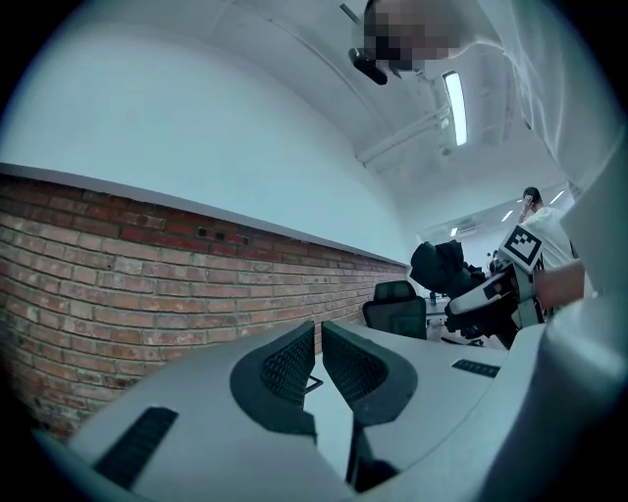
How far off is the spot at (444, 271) from whoever took this picture (inches)? Digits only.
Answer:
8.5
Tell me how far into the scene the point at (339, 209) sits, measured from the camera. I need it in inches. Digits only.
Answer:
41.4
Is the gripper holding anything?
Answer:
No, the gripper's dark jaws don't appear to be holding anything.
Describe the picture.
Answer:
A fisheye view shows dark gripper jaws over a pale surface, with a brick and white wall to the left, a person leaning in from above, another handheld device with a black-and-white marker on the right, and a dark chair and another person in the background.
Identify the one closer to the camera: the point at (307, 254) or the point at (439, 232).
Answer:
point at (307, 254)
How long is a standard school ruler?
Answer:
About 30 cm (12 inches)
What distance separates the point at (383, 160) from the camera (inches)? Digits only.
Answer:
84.6
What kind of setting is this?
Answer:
It is an indoor room that looks like an office or lab, with a part-brick, part-white wall.
